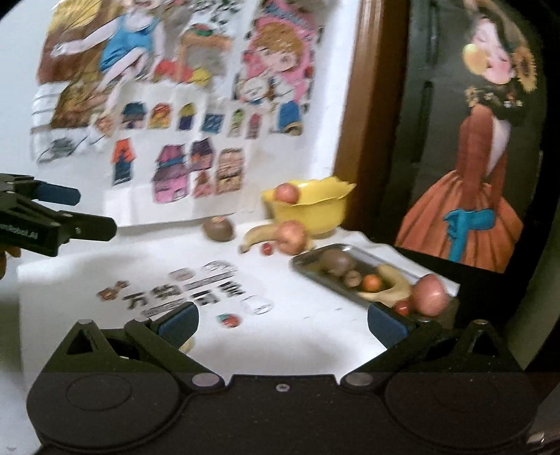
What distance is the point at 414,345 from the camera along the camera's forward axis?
0.070 metres

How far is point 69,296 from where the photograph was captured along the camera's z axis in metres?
0.271

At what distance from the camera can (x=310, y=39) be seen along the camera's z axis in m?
0.548

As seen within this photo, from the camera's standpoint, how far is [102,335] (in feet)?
0.218

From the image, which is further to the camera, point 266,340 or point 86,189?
point 86,189

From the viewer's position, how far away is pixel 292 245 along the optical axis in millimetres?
505

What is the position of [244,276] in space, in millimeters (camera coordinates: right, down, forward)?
(-63, 58, 426)

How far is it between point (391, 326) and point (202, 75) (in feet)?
1.677

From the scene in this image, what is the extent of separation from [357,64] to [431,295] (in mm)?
641

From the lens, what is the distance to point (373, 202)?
867 mm

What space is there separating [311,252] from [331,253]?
2.41 inches

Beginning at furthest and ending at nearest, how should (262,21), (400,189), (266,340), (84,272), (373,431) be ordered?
(400,189) → (262,21) → (84,272) → (266,340) → (373,431)

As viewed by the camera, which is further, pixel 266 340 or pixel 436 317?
pixel 436 317

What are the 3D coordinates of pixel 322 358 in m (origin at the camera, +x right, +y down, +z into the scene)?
(0.047, 0.137, 0.284)

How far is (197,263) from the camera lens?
17.21 inches

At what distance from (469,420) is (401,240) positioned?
38.56 inches

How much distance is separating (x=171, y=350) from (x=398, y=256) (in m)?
0.628

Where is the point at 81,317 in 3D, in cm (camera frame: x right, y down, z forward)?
(-25.5, 9.6, 24.9)

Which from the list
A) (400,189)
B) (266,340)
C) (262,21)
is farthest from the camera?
(400,189)

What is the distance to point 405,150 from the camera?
802 mm

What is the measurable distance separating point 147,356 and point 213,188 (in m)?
0.501

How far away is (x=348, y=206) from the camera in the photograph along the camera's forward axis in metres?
0.731

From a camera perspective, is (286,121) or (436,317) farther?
(286,121)
